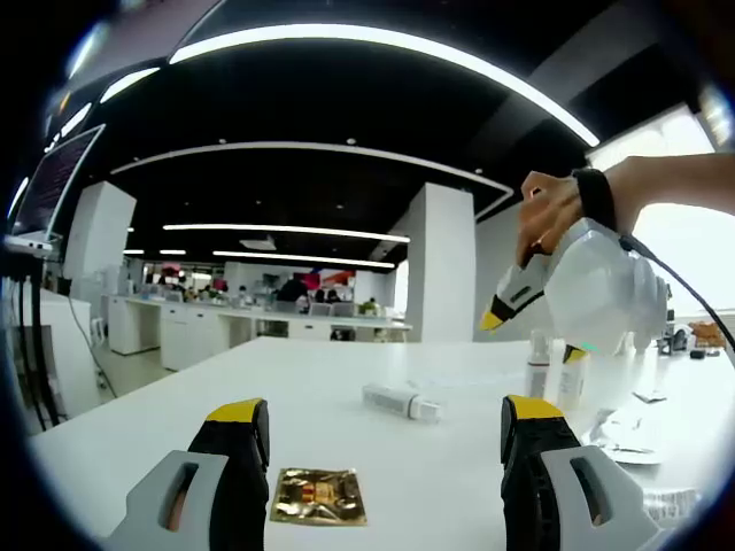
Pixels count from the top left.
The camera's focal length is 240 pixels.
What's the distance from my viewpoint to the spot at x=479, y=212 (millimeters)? 3727 mm
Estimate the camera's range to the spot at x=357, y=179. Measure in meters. 3.092 m
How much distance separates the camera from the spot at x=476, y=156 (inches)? 94.2 in
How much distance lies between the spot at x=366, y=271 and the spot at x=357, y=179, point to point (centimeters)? 235.9 cm
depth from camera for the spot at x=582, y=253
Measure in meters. 0.111 m
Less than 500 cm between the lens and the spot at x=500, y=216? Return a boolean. true
